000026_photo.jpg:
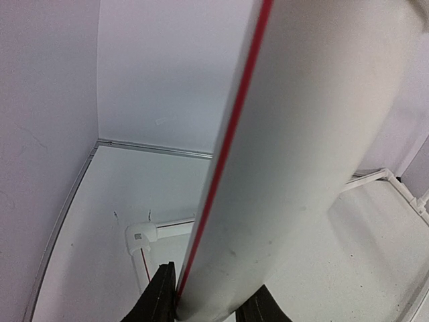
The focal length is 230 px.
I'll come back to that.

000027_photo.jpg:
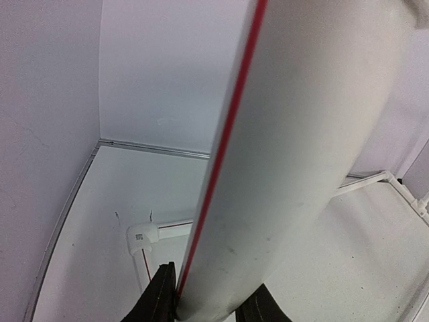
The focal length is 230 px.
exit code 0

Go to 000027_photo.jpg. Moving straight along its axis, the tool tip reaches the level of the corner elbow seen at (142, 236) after 18.6 centimetres.
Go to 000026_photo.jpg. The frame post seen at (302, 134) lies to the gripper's right.
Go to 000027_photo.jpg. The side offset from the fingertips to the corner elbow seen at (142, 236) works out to 10.6 centimetres left.
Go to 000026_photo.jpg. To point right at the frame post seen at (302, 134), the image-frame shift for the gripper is up.
